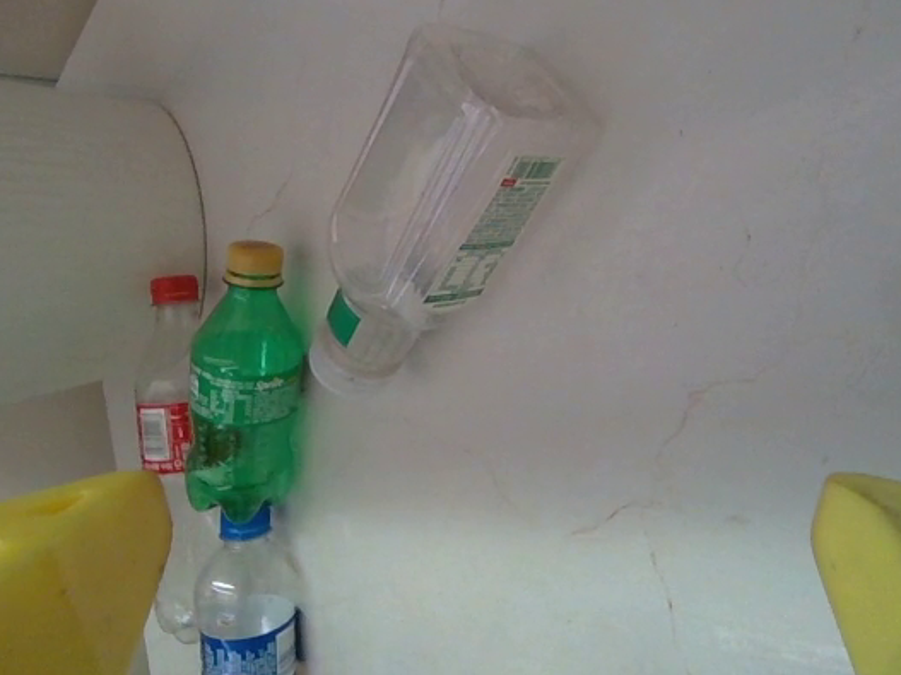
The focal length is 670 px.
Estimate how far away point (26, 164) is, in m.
0.419
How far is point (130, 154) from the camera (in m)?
0.470
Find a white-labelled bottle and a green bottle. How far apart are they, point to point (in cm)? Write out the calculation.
White-labelled bottle: pixel (476, 137), depth ≈ 20.9 cm
Green bottle: pixel (248, 347), depth ≈ 37.1 cm
Difference across the image ≈ 15.3 cm
Depth difference = 37.1 - 20.9 = 16.2 cm
Total distance = sqrt(difference across the image^2 + depth difference^2) = sqrt(15.3^2 + 16.2^2) = 22.3 cm
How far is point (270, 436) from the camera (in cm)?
38.6
